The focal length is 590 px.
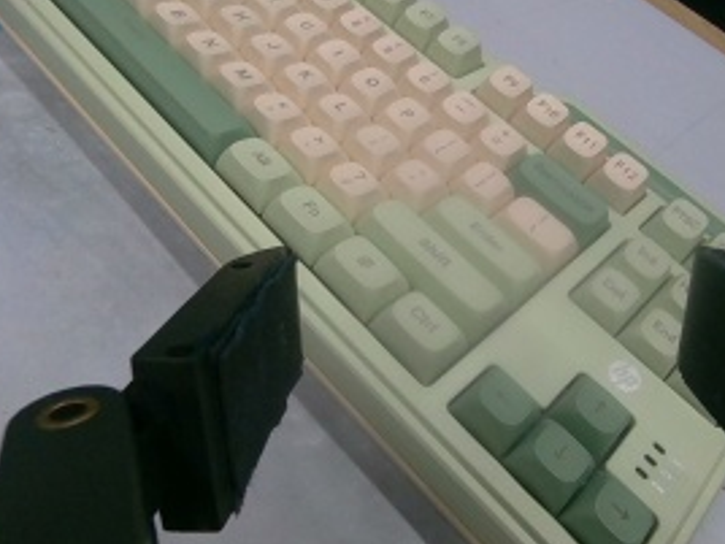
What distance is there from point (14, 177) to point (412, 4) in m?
0.160

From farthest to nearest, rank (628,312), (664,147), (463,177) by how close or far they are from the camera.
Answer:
(664,147) > (463,177) > (628,312)

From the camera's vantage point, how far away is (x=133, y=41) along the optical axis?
204 mm

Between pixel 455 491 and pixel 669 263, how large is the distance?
103 mm

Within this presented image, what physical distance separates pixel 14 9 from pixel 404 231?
16.1cm

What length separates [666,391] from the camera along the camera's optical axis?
0.529 ft

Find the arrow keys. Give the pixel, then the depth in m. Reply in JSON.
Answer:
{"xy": [561, 464], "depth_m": 0.138}

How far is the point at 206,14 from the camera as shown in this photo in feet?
0.741

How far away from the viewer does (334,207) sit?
18.2 centimetres

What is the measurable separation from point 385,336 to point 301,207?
0.046 meters

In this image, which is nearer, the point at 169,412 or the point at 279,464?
the point at 169,412

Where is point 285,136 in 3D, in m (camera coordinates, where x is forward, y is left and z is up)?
(0.193, 0.024, 0.043)

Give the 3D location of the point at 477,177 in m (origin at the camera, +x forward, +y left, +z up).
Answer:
(0.193, -0.039, 0.032)

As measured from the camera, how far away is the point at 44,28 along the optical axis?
214 mm

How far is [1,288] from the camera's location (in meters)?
0.173

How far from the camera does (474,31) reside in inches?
12.55

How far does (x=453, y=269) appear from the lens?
16.8cm

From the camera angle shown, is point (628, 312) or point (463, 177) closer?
point (628, 312)
